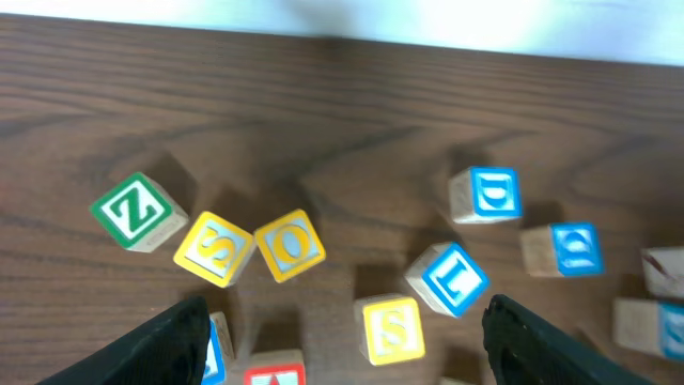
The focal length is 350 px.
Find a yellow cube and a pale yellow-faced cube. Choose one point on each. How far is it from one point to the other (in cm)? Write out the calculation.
Yellow cube: pixel (217, 247), depth ≈ 17.7 cm
Pale yellow-faced cube: pixel (386, 313), depth ≈ 18.4 cm
Difference across the image ≈ 9.4 cm
Depth difference = 18.4 - 17.7 = 0.7 cm
Straight-line distance = √(difference across the image² + depth difference²) = √(9.4² + 0.7²) = 9.4 cm
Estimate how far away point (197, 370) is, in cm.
9.0
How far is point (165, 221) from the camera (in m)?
0.178
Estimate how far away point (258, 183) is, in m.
0.218
